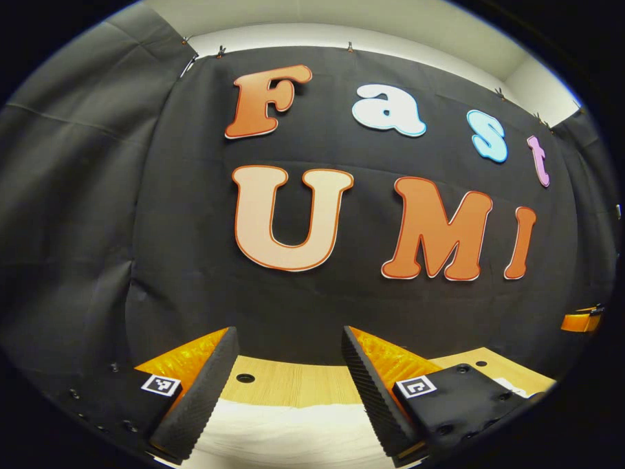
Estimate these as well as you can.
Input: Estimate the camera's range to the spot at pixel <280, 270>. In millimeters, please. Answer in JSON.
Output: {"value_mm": 591}
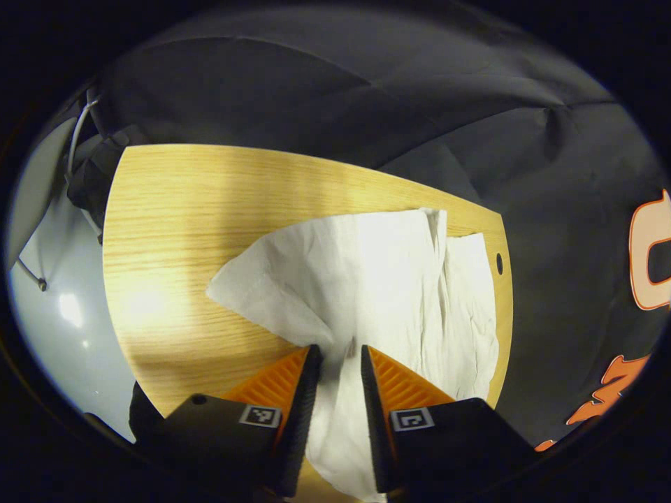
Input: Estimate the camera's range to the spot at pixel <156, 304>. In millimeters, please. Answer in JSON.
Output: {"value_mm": 97}
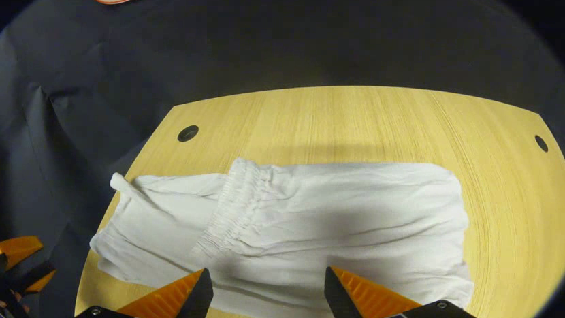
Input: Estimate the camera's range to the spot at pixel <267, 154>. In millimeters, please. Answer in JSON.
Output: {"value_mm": 366}
